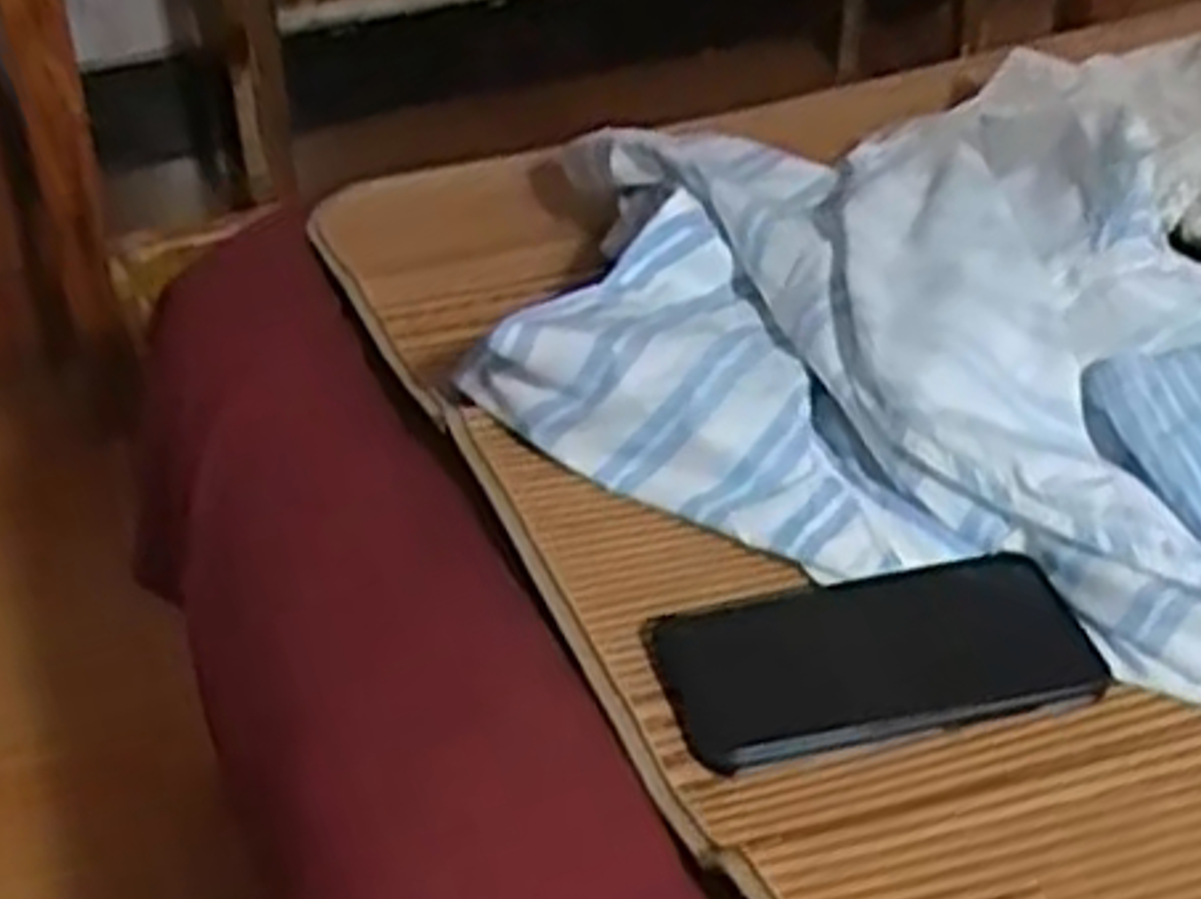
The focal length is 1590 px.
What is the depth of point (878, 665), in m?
0.612
